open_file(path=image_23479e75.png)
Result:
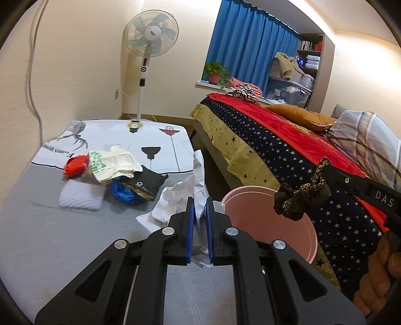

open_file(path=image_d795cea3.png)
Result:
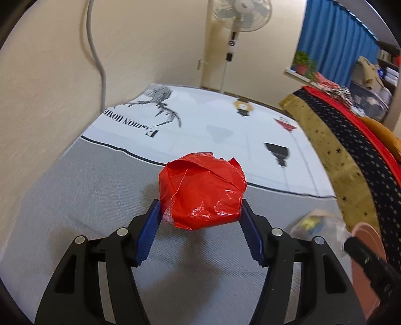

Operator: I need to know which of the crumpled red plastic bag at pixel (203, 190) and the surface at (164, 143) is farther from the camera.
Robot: the surface at (164, 143)
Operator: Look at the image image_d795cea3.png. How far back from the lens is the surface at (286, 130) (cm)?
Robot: about 35.4 cm
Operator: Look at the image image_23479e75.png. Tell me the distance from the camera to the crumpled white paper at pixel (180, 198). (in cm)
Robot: about 14.4 cm
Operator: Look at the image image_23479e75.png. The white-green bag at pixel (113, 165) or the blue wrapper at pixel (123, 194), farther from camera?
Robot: the white-green bag
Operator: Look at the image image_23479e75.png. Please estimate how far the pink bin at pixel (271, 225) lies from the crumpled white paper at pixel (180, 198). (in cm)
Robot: about 36.0 cm
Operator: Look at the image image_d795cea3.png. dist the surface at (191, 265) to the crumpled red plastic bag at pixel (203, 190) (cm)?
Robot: about 7.7 cm
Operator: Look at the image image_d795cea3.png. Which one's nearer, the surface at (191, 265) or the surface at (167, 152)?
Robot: the surface at (191, 265)
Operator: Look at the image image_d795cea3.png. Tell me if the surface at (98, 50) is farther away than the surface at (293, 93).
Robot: no
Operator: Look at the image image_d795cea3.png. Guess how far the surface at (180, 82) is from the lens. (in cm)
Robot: about 71.2 cm
